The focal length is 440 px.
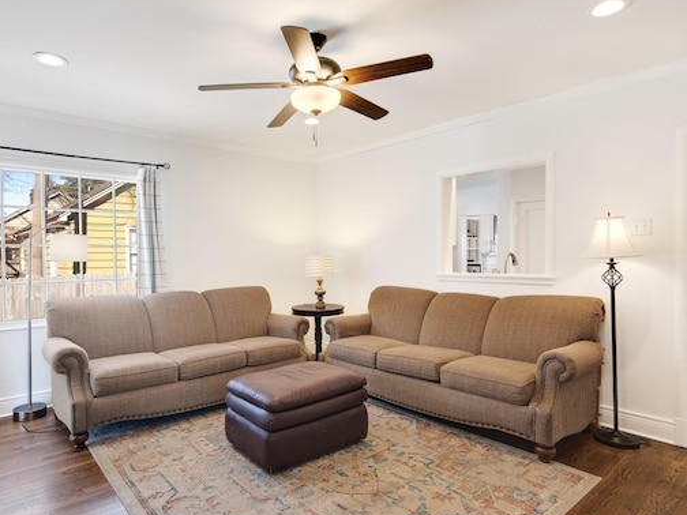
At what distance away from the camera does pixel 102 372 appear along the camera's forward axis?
9.94ft

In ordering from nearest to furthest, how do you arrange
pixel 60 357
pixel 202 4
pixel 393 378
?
pixel 202 4 → pixel 60 357 → pixel 393 378

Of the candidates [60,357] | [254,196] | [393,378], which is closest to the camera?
[60,357]

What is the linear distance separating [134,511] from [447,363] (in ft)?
7.49

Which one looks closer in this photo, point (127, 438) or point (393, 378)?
point (127, 438)

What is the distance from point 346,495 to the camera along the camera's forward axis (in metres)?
2.40

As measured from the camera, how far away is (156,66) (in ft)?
9.44

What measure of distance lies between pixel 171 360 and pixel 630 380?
11.4ft

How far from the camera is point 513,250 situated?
6.42 m

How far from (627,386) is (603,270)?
862 millimetres

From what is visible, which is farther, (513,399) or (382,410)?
(382,410)

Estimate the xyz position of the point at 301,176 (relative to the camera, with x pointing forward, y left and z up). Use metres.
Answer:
(5.78, 0.56, 1.07)

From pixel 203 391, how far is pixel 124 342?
83cm

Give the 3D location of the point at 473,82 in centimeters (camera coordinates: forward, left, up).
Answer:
(335, -97, 131)

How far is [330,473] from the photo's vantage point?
2.64 m

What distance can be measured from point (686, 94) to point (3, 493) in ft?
16.1

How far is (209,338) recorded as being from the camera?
13.6 feet

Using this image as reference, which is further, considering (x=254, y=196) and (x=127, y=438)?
(x=254, y=196)

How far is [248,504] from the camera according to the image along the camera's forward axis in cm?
230

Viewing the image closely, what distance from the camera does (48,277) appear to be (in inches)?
153

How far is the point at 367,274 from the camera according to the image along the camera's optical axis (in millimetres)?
5260

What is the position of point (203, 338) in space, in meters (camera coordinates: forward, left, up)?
(4.11, 1.34, -0.77)

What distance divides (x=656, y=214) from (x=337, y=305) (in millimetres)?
3058
